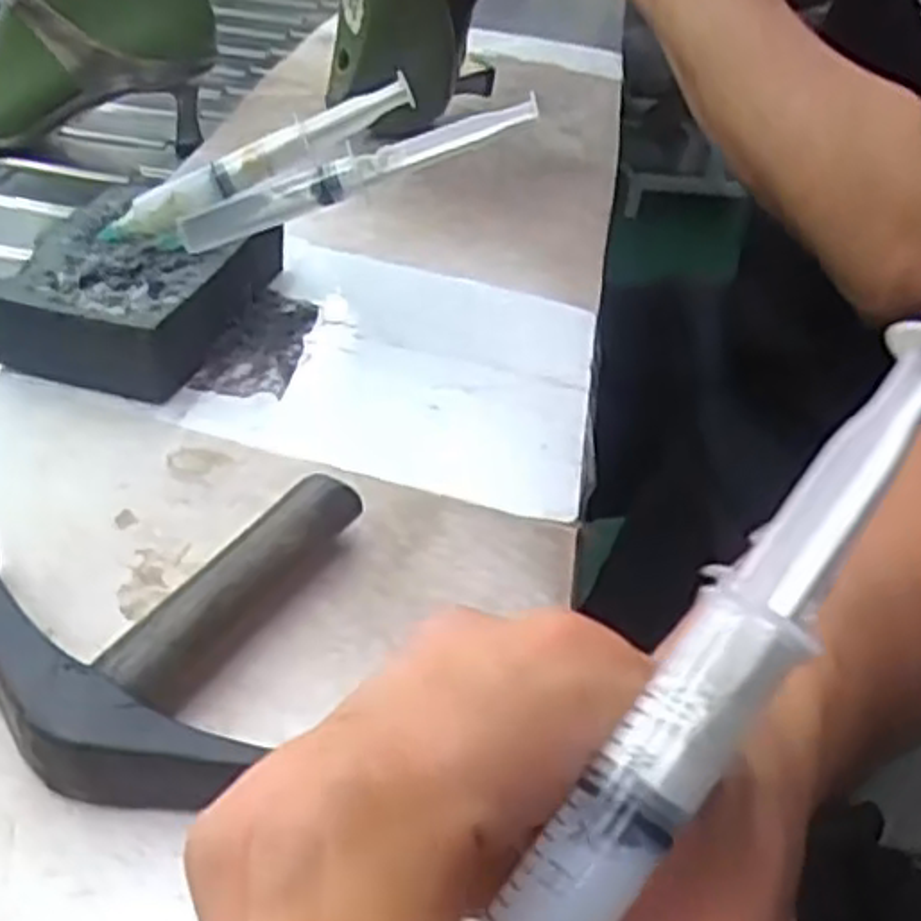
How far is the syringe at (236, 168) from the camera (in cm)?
44.3
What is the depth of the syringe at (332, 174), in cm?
43.1
